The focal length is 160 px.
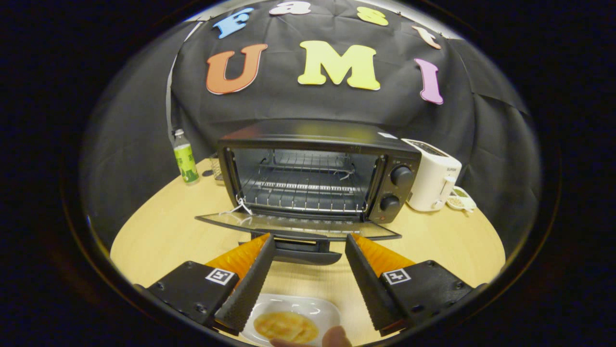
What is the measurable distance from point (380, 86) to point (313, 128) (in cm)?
48.4

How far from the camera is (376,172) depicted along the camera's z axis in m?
0.220

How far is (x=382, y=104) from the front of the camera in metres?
0.525

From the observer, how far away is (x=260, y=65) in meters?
0.459

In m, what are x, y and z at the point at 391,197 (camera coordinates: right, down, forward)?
(0.130, 0.042, 0.229)

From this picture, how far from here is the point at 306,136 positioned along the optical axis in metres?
0.217

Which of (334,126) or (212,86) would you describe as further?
(212,86)

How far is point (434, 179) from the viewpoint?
10.44 inches

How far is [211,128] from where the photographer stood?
56.1 centimetres

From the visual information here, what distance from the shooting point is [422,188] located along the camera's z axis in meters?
0.292

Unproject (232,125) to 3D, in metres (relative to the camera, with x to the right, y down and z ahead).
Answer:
(-0.340, -0.244, 0.561)

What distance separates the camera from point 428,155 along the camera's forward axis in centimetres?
26.8

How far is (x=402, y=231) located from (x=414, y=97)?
0.643m

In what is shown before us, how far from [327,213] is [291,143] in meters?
0.163

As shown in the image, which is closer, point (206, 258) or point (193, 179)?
point (206, 258)

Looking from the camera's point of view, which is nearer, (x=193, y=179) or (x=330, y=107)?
(x=193, y=179)

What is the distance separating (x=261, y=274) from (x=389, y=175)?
215 mm
